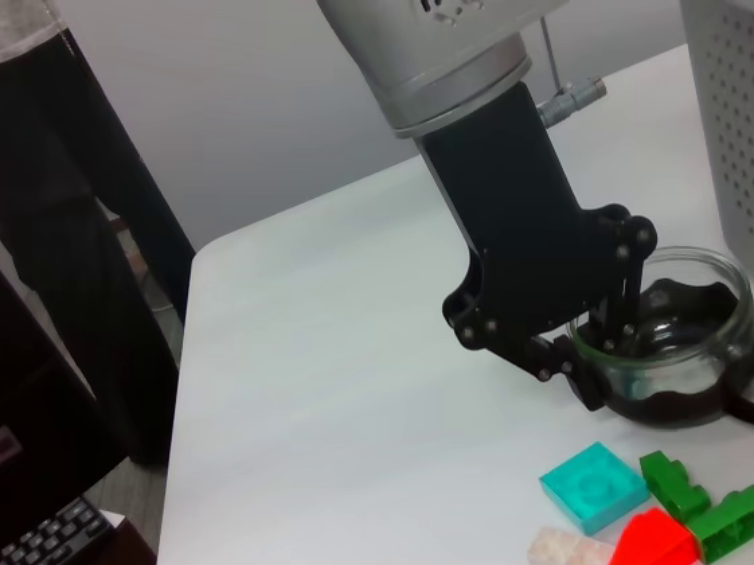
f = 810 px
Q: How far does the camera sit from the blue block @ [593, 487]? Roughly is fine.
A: Around 13 inches.
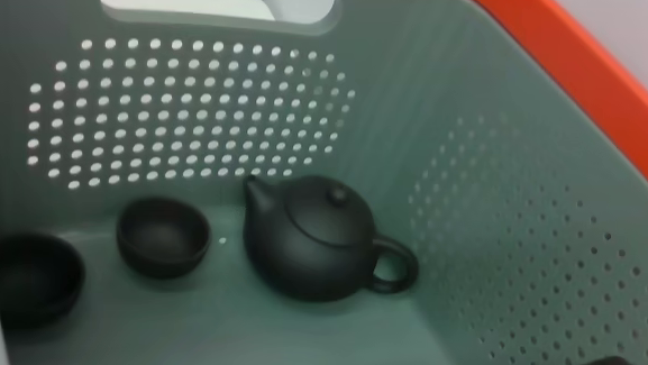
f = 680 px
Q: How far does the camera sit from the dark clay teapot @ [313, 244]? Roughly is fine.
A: Around 15 inches.
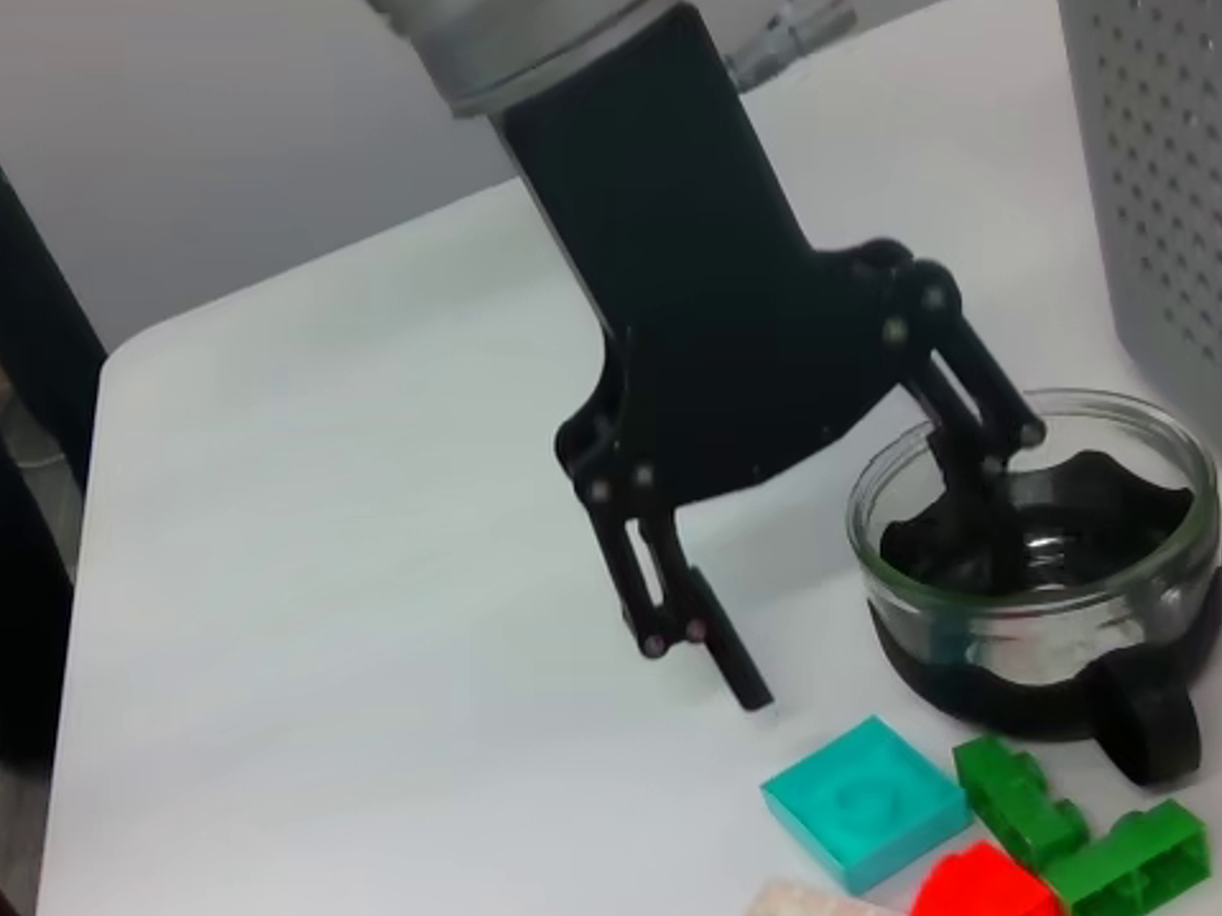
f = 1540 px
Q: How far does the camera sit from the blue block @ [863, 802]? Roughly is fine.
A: Around 13 inches.
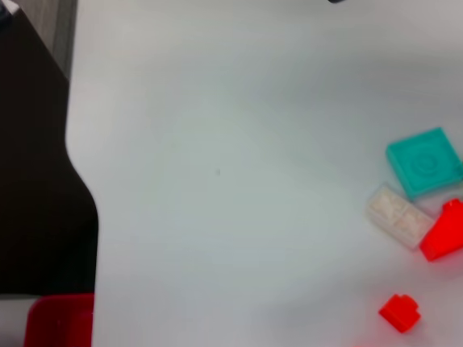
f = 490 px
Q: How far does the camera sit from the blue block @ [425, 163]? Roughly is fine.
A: Around 11 inches.
